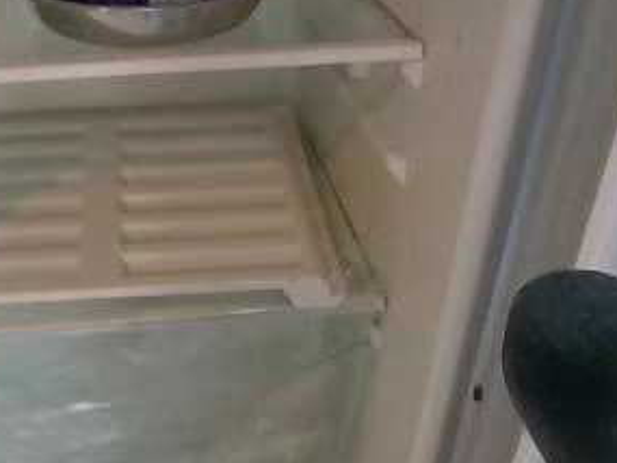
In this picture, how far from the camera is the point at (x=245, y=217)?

approximately 63.9 centimetres

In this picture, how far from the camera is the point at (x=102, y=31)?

approximately 48.4 centimetres

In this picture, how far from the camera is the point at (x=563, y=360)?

approximately 9.5 centimetres

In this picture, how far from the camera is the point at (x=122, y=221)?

approximately 62.4 centimetres

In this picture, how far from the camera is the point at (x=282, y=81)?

approximately 77.9 centimetres

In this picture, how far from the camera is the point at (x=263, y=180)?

approximately 68.0 centimetres

